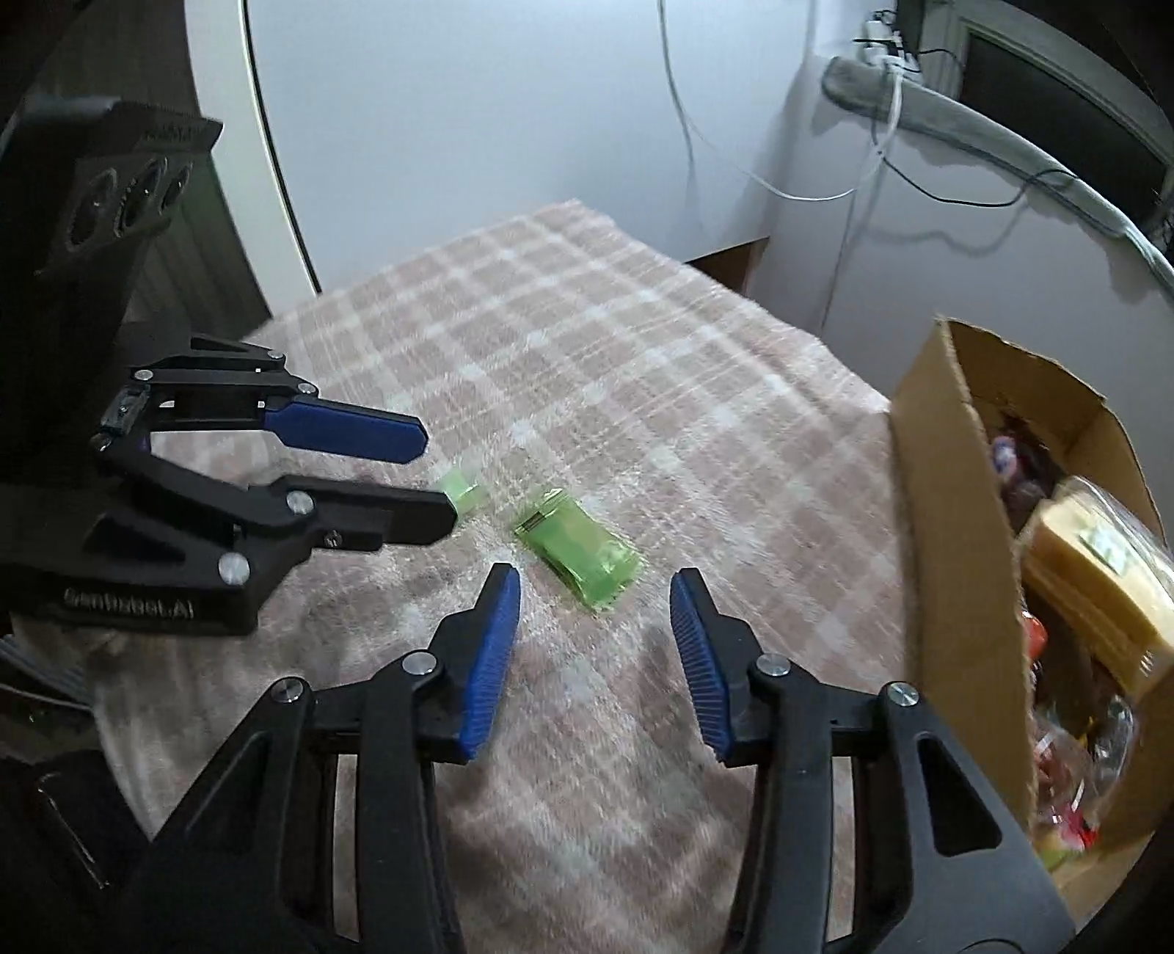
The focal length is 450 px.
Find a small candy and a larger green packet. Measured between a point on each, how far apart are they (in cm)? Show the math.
Small candy: at (463, 492), depth ~ 16.5 cm
Larger green packet: at (580, 547), depth ~ 15.7 cm
Offset across the image ~ 4.8 cm
Depth offset = 16.5 - 15.7 = 0.8 cm
Distance = sqrt(offset across the image**2 + depth offset**2) = sqrt(4.8**2 + 0.8**2) = 4.9 cm
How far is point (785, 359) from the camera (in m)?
0.22
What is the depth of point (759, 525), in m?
0.17
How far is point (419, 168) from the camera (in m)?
0.27
